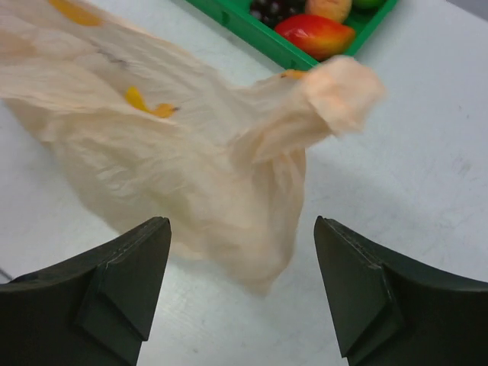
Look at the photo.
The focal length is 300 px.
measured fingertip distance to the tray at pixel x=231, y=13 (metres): 0.350
